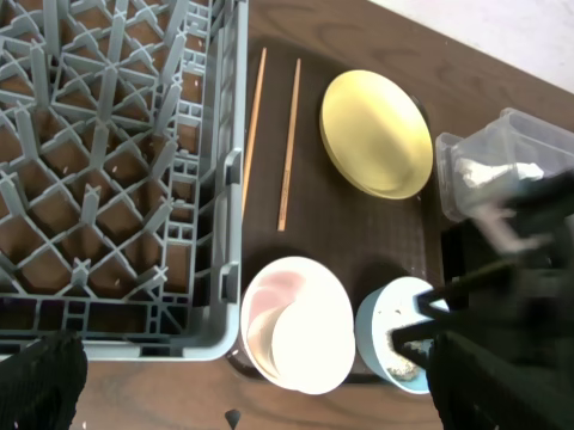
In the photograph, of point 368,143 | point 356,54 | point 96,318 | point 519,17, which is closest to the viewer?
point 96,318

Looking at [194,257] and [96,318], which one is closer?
[96,318]

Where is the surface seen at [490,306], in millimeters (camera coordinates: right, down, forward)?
(116, 52, 232)

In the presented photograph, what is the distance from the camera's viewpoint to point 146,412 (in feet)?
1.06

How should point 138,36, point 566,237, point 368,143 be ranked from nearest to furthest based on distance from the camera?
point 566,237
point 138,36
point 368,143

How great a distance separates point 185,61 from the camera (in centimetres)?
41.3

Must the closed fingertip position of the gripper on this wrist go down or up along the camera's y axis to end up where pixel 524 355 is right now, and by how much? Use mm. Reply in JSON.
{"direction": "down", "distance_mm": 37}

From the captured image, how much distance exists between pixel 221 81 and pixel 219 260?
18.0cm

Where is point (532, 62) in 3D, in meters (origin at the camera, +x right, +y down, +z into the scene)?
(0.468, -0.293, 0.784)

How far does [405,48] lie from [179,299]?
0.54 m

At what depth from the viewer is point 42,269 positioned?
29.8cm

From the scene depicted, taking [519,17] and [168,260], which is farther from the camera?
[519,17]

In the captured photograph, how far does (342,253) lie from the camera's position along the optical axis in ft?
1.53

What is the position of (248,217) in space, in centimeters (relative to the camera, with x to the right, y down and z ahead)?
(-4.3, 0.3, 41.6)

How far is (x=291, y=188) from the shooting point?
1.492 ft

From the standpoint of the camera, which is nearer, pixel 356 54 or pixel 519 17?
pixel 356 54

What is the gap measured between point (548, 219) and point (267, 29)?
41.6 cm

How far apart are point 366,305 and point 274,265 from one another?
136 mm

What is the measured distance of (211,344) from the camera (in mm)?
271

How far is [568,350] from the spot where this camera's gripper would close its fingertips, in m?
0.18

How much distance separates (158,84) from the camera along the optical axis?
0.39m

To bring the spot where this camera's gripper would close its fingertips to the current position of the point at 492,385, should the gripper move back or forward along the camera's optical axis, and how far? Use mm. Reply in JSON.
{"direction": "back", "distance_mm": 20}

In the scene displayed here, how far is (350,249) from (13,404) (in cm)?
42.8

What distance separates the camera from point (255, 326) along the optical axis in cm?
38.2

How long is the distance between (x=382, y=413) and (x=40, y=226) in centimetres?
39.9

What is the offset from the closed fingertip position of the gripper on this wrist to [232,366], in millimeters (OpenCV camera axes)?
(-43, 112, 275)

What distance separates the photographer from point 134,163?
0.36 metres
